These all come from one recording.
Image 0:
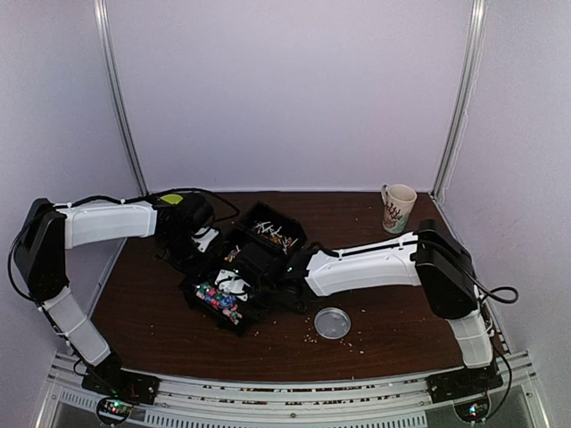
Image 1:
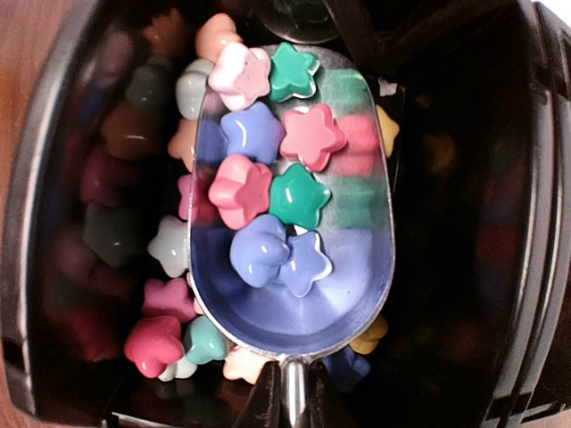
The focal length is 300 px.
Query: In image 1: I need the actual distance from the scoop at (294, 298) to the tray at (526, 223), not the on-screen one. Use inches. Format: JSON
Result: {"result_in": 3.0}
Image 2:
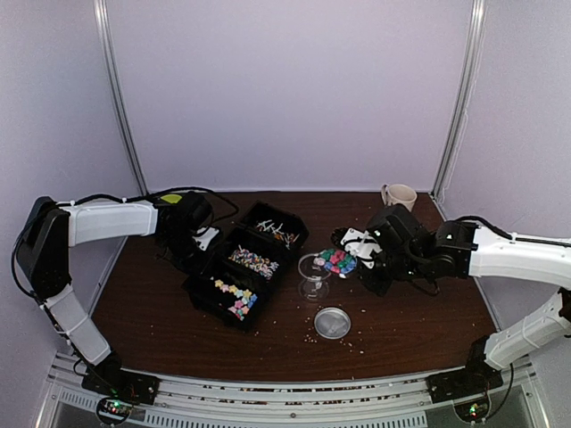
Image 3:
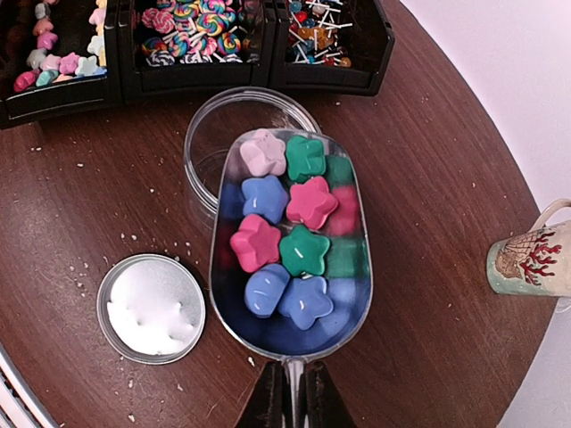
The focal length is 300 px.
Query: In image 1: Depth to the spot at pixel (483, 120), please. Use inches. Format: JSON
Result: {"result_in": 3.0}
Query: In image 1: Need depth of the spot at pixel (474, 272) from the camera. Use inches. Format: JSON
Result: {"result_in": 2.9}
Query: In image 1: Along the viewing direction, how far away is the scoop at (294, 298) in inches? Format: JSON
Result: {"result_in": 4.0}
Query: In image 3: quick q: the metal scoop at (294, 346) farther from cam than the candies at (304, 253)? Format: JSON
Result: {"result": false}
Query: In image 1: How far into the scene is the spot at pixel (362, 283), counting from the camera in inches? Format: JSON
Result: {"result_in": 3.9}
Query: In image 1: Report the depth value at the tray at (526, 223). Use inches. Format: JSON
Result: {"result_in": 2.2}
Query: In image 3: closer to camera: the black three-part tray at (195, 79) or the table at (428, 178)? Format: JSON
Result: {"result": "black three-part tray"}
